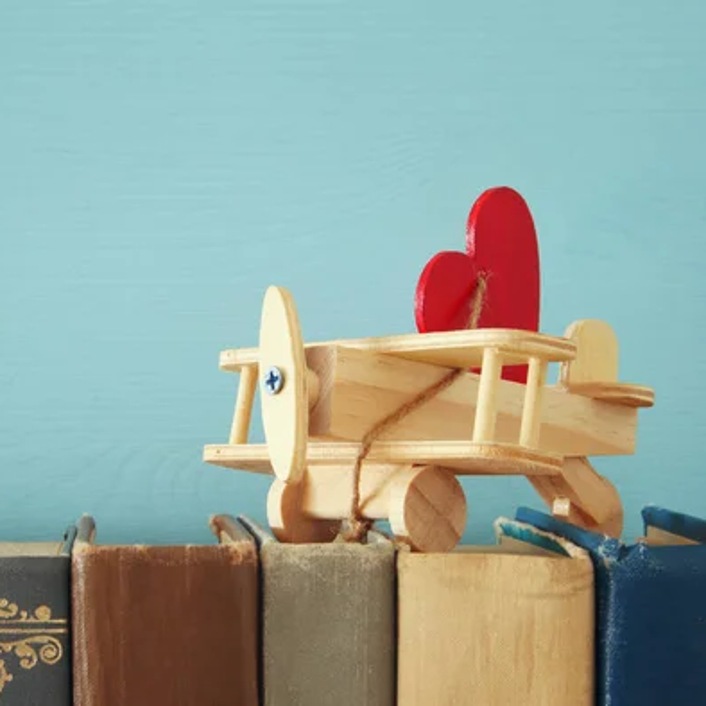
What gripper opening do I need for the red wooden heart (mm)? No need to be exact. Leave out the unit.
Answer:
36
